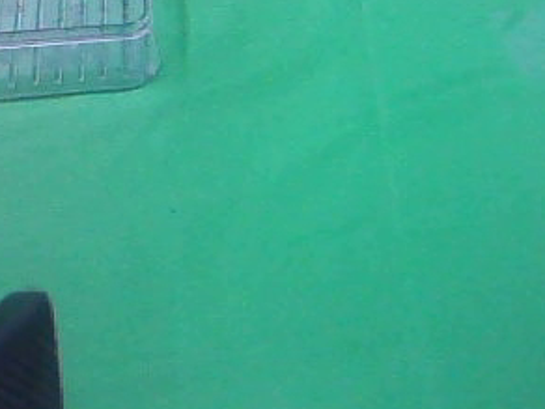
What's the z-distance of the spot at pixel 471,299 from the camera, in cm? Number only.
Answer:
39.4
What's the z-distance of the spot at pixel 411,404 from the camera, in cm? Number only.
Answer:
37.0
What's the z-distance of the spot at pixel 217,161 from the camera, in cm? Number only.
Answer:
43.3
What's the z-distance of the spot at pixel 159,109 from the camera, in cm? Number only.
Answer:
45.0
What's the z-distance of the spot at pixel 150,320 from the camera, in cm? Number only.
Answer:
39.1
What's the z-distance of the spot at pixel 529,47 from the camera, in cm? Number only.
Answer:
47.0
